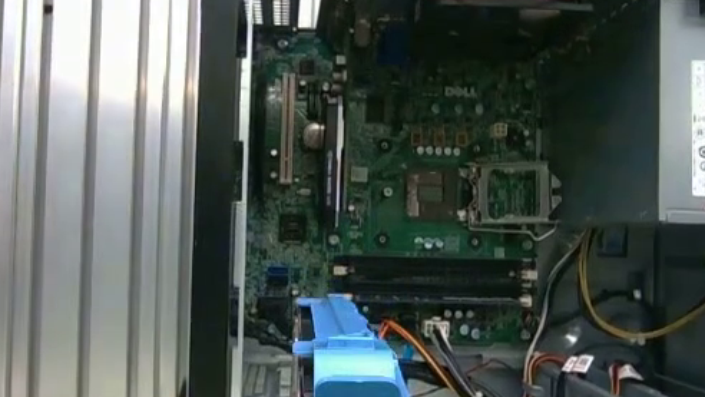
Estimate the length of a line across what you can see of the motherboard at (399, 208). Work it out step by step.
Actual span ≈ 20.2 cm
Opposite edges: (393, 319), (408, 66)
Apparent span = √((408 - 393)² + (319 - 66)²) = 253 px
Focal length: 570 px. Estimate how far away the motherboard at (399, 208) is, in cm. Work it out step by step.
Distance = focal length × actual span / apparent span = 570 × 20.2 / 253 = 45.5 cm
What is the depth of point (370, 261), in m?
0.443
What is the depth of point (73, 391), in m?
0.458
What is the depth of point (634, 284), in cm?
46.9
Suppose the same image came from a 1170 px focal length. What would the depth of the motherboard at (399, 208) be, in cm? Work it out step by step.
Distance = focal length × actual span / apparent span = 1170 × 20.2 / 253 = 93.4 cm
